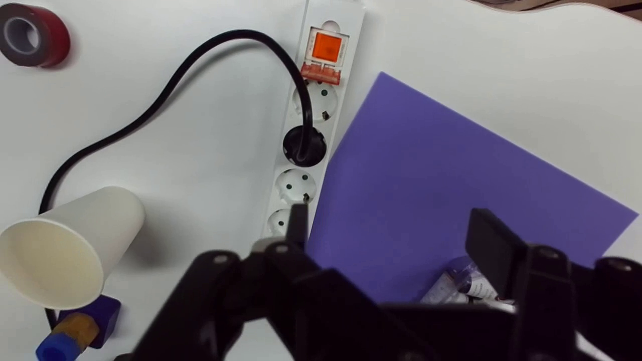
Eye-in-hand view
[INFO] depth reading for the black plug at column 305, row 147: 315 millimetres.
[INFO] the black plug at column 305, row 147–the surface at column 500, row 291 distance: 208 millimetres.
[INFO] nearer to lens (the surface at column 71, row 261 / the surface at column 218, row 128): The surface at column 71, row 261.
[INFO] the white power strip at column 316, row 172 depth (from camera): 353 millimetres.
